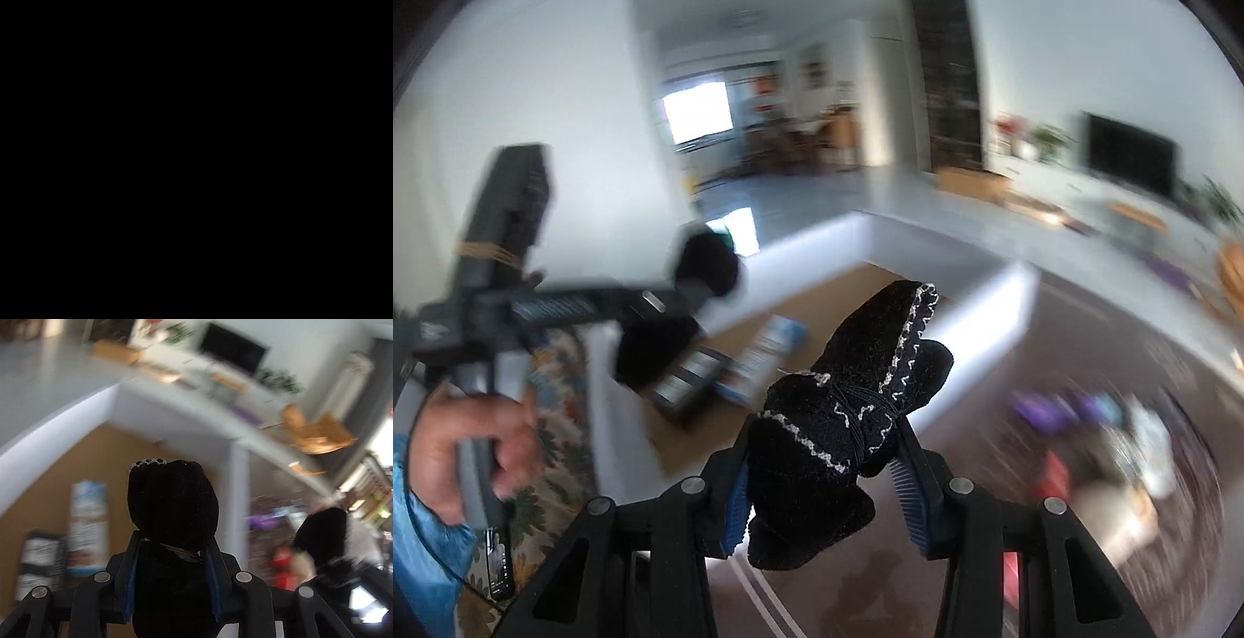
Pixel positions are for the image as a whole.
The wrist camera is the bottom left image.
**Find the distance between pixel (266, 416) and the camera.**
Somewhere near 2.700 metres.

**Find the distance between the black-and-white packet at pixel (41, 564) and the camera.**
Somewhere near 0.168 metres.

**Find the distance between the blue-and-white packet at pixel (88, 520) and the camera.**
Somewhere near 0.253 metres.

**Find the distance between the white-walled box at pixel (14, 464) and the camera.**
Somewhere near 0.201 metres.

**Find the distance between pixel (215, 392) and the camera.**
Somewhere near 2.647 metres.

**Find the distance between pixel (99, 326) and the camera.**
Somewhere near 2.372 metres.

